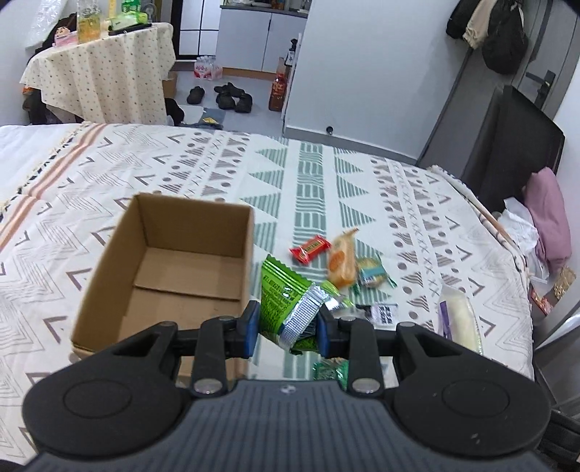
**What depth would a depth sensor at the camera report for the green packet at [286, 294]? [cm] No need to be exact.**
13 centimetres

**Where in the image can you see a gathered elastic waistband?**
not visible

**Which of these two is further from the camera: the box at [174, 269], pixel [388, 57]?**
pixel [388, 57]

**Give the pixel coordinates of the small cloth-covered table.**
[98, 69]

